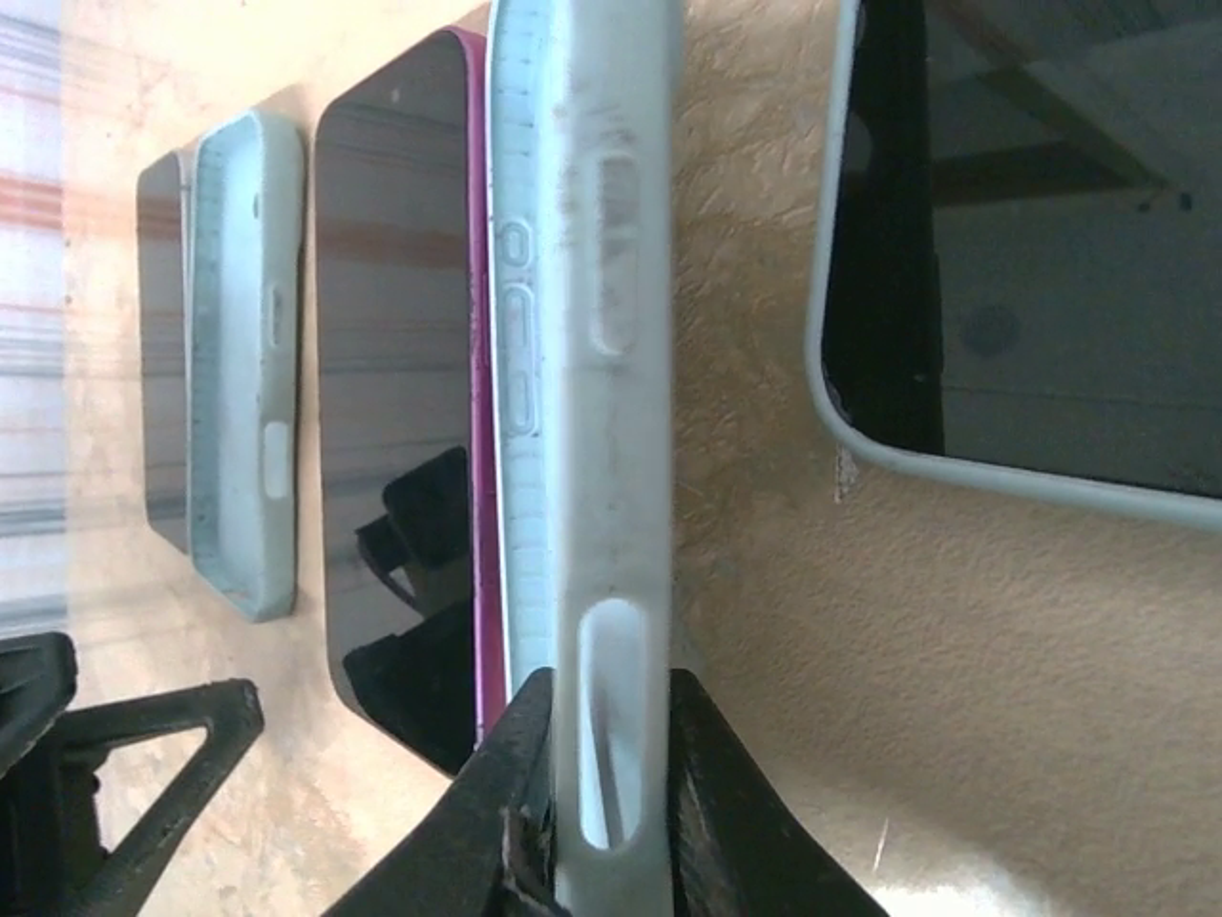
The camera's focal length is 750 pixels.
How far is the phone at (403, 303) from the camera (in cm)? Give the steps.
Physical span ≈ 14.7 cm
Edges: (395, 59), (418, 753)
Span in the image = sqrt((418 - 395)^2 + (753 - 59)^2) = 694 px
Distance = focal length * physical span / span in the image = 750 * 14.7 / 694 = 15.9 cm
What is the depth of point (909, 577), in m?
0.091
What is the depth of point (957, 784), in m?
0.087
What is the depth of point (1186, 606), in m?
0.071
